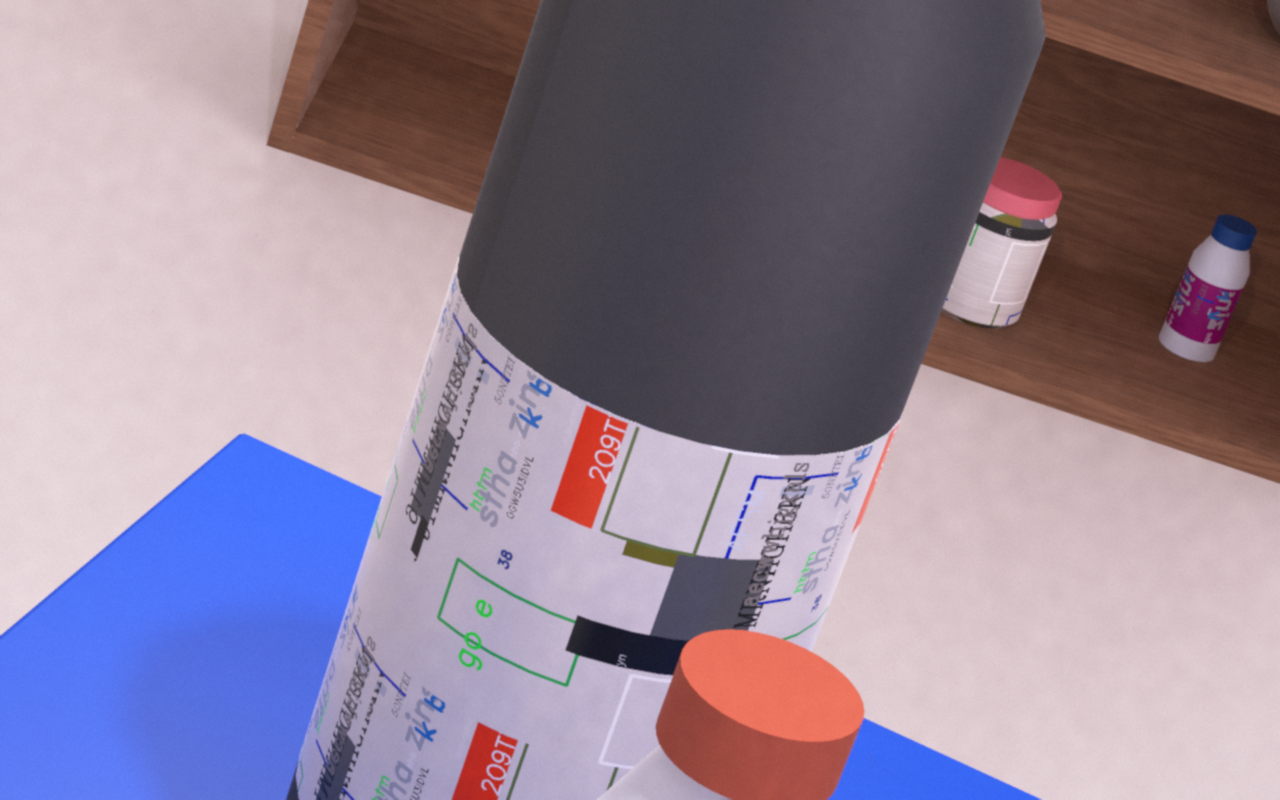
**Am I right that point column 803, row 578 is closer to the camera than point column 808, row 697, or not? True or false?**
False

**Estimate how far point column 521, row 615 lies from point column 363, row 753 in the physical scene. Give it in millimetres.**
roughly 51 millimeters

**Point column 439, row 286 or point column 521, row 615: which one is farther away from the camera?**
The more distant is point column 439, row 286.

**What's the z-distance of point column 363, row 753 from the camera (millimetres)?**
It's roughly 757 millimeters from the lens.

